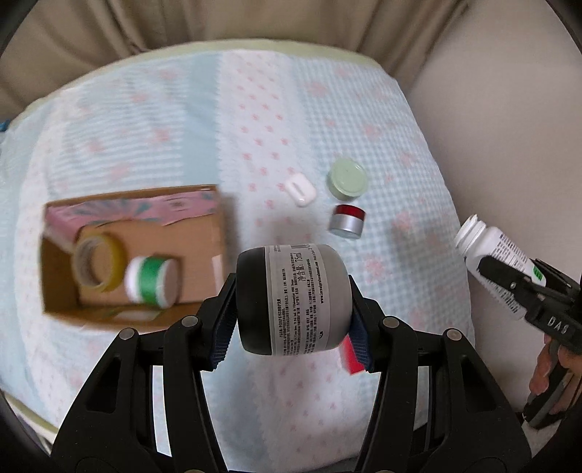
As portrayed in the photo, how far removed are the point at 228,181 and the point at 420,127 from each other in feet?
2.264

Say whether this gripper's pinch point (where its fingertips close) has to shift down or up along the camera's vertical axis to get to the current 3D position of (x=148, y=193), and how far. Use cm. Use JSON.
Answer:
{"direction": "up", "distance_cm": 7.4}

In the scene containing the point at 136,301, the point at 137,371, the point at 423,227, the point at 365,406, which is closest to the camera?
the point at 137,371

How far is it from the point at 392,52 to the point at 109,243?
3.169 feet

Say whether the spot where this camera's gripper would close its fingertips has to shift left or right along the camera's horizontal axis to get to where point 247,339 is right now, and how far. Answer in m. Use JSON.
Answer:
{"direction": "left", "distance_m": 0.018}

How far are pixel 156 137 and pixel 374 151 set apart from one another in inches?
17.39

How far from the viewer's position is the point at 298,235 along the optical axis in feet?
1.171

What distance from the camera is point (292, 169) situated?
387 mm

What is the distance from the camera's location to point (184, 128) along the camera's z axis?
1.204 feet

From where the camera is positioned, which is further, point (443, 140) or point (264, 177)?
point (443, 140)

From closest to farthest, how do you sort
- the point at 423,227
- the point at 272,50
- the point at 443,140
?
the point at 423,227 → the point at 272,50 → the point at 443,140

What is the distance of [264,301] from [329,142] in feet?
1.291

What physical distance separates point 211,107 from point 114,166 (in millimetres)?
227

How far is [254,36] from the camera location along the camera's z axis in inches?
18.42

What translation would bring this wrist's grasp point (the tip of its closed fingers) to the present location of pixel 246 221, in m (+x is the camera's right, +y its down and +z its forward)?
(-0.070, -0.041, 0.217)

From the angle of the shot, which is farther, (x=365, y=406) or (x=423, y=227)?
(x=423, y=227)

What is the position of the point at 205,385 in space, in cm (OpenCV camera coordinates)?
(-13.2, 25.0, 26.3)

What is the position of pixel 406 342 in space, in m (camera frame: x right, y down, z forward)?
(0.039, 0.040, 0.061)

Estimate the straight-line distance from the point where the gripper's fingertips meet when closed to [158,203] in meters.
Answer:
0.223

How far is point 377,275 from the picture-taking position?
0.363 metres

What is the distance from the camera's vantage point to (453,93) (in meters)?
0.471

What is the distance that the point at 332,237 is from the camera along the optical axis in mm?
367

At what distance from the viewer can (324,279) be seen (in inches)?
3.65

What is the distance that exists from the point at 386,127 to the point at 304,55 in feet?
0.958

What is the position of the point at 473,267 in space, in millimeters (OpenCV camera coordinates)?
(171, 40, 156)

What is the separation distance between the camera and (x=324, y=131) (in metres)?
0.421
